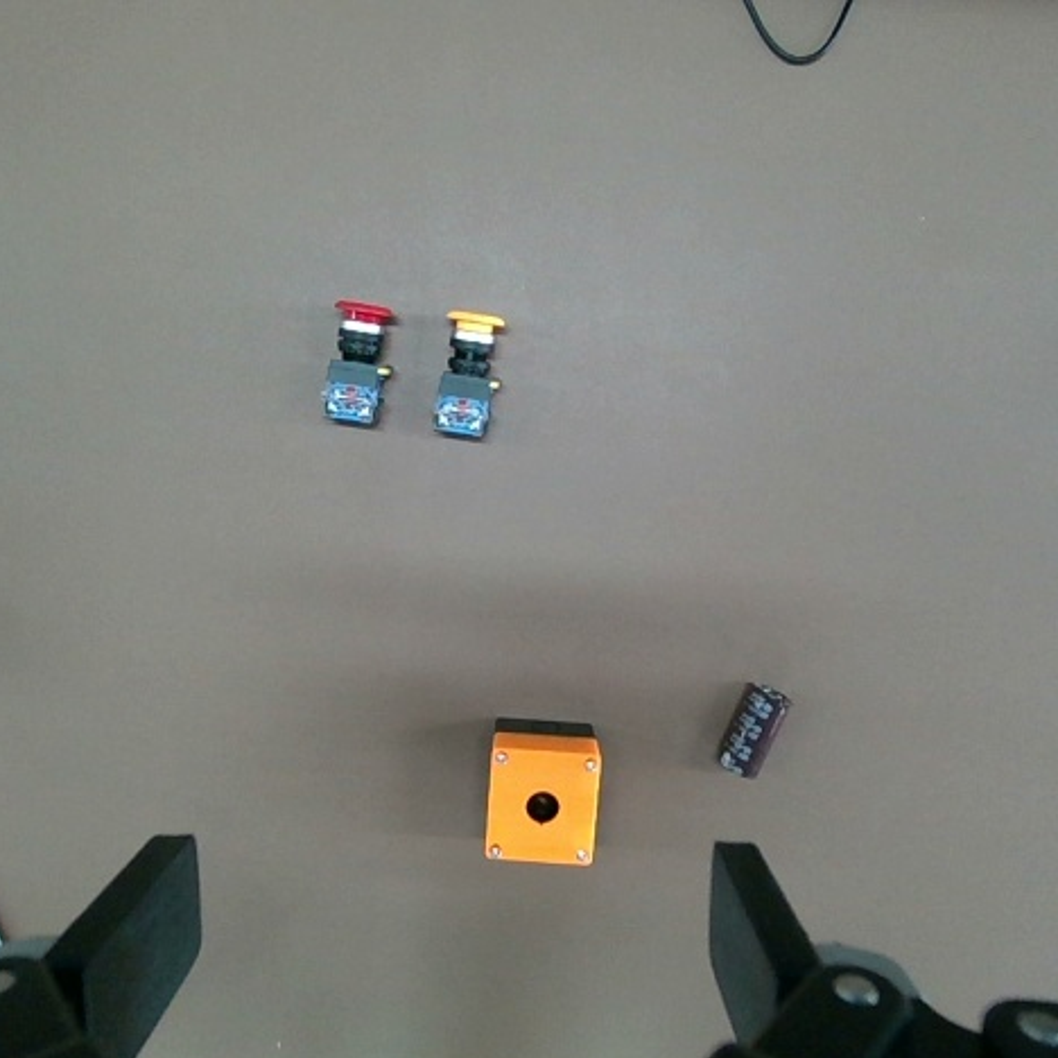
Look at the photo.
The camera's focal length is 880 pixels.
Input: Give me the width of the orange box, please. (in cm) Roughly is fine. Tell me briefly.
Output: That'd be about 7 cm.
